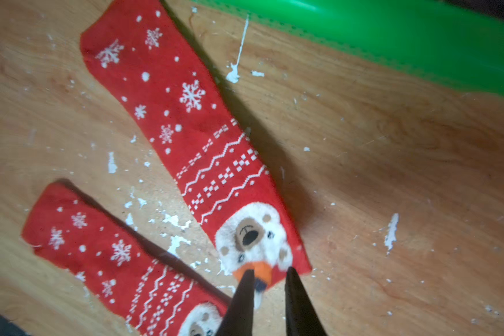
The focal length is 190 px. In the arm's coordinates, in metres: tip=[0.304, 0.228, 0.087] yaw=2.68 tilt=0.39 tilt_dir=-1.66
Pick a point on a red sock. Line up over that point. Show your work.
Red sock: at (141, 59)
Spot straight below the gripper: (282, 234)
Error right in the picture: about -0.124 m
Error up in the picture: about 0.129 m
Picture right, in the arm's axes = (cos(yaw), sin(yaw)) = (cos(2.68), sin(2.68)) = (-0.895, 0.445)
Picture up, in the arm's axes = (-sin(yaw), cos(yaw)) = (-0.445, -0.895)
Move = error right * picture right + error up * picture up = -0.124 * (-0.895, 0.445) + 0.129 * (-0.445, -0.895) = (0.054, -0.171) m
New position = tip + move = (0.304, 0.228) + (0.054, -0.171) = (0.358, 0.057) m
Distance to move = sqrt(0.054^2 + (-0.171)^2) = 0.179 m
Lined up before the move (within 0.02 m)? 0.179 >= 0.02, so no
